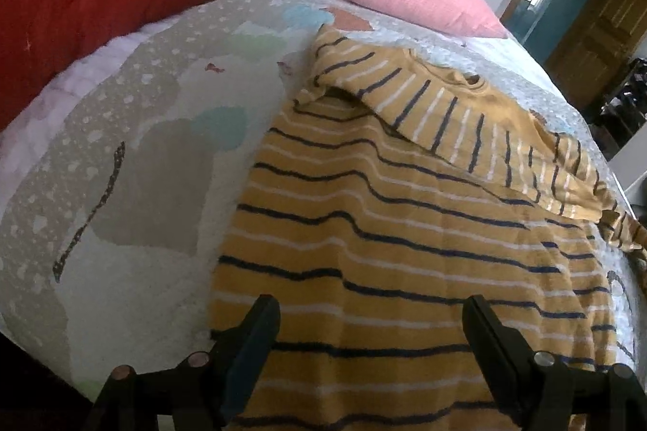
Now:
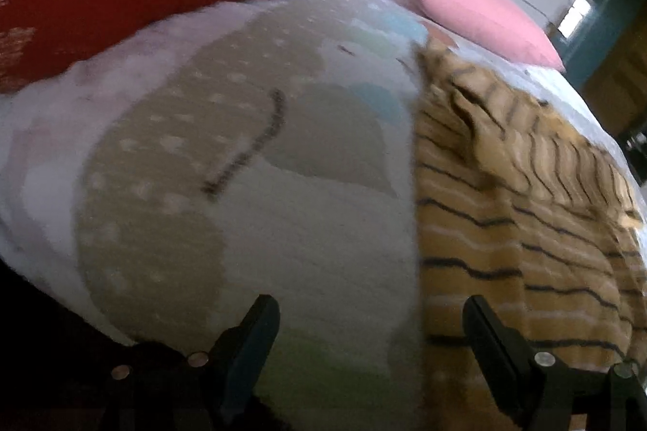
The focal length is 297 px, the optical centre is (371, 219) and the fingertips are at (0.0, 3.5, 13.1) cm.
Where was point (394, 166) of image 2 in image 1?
[210, 211]
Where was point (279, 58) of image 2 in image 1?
[138, 101]
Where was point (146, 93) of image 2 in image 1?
[29, 170]
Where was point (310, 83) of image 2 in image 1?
[155, 124]
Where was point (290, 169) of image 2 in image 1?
[107, 239]
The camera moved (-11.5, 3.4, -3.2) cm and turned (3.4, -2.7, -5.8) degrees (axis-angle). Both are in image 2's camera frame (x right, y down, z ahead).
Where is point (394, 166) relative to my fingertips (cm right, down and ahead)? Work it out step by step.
Match in image 1: (210, 211)
Lens distortion: too large to triangulate
Depth by eye ≈ 21.5 cm
Right of the camera = (x - centre x) * depth / focal length = (394 - 371) * 21.5 / 297 = 1.7 cm
Down from the camera = (y - centre y) * depth / focal length = (166 - 219) * 21.5 / 297 = -3.8 cm
Offset = (right, down, depth) - fingertips = (1.7, -3.8, 21.5) - (0.0, 3.5, 13.1) = (1.7, -7.3, 8.4) cm
If I closed now, would that point be between the fingertips? no
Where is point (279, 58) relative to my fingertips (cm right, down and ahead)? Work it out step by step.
Match in image 1: (138, 101)
Lens distortion: too large to triangulate
Depth by eye ≈ 25.5 cm
Right of the camera ≈ -9.2 cm
Down from the camera ≈ -16.1 cm
Offset = (right, down, depth) - fingertips = (-9.2, -16.1, 25.5) - (0.0, 3.5, 13.1) = (-9.2, -19.6, 12.4) cm
If I closed now, would that point be between the fingertips? no
